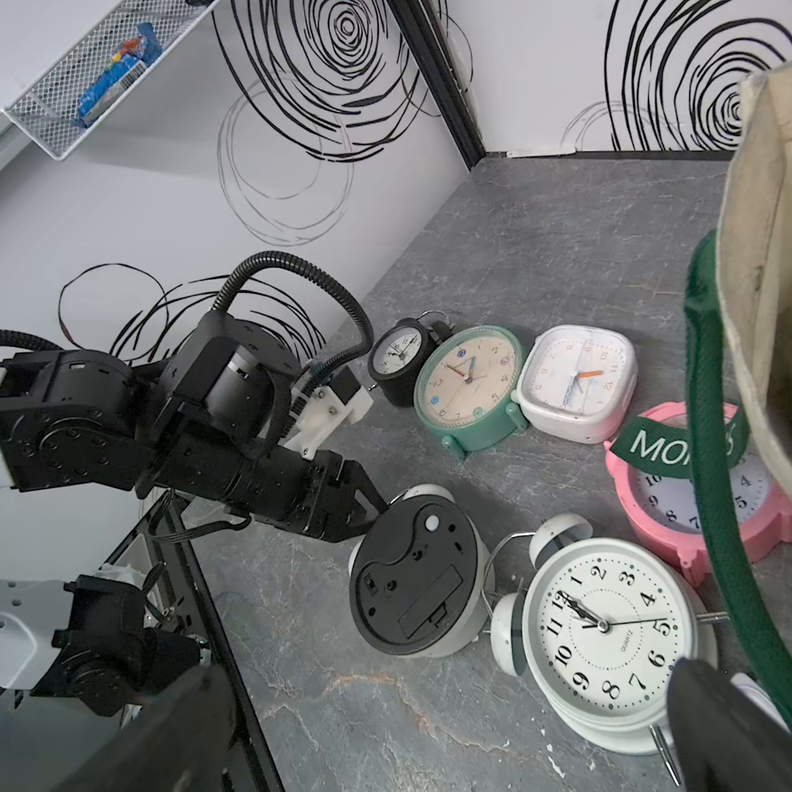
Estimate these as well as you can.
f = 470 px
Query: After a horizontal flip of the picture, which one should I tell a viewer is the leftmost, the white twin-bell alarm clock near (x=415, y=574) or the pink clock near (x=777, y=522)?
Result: the pink clock
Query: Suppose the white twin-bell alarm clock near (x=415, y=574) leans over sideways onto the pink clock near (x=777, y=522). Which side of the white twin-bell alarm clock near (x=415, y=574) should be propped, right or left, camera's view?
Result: right
